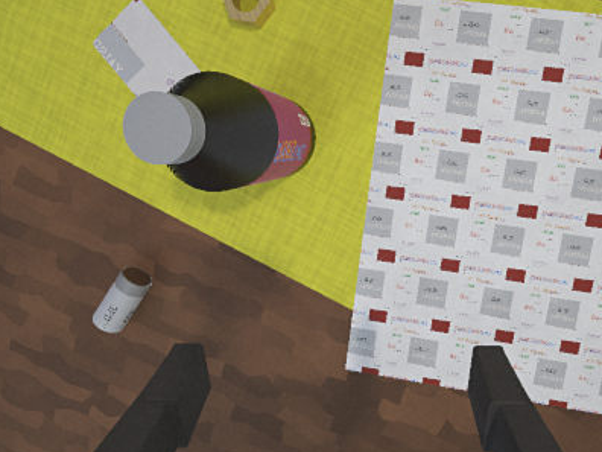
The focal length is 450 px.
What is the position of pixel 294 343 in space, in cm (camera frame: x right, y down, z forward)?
(-0.3, 9.8, 38.5)

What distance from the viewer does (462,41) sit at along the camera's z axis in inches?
12.26

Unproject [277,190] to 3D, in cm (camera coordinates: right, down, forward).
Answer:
(-1.7, -2.8, 36.5)

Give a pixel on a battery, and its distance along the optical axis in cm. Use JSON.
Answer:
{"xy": [122, 299], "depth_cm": 38.6}

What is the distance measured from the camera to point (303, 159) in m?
0.329

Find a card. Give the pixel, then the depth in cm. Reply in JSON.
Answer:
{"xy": [143, 50], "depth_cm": 37.0}

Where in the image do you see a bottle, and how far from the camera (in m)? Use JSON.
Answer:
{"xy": [219, 131], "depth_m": 0.213}

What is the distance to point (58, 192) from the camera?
41.2cm

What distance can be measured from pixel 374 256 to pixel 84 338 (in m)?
0.271

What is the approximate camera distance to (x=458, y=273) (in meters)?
0.341

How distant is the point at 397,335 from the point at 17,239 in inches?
13.40

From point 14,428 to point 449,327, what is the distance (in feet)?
1.359

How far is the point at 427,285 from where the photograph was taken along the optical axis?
348 millimetres

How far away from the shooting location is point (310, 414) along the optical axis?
393 mm

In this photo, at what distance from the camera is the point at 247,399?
40.4 cm

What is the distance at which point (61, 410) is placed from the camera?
1.477 ft
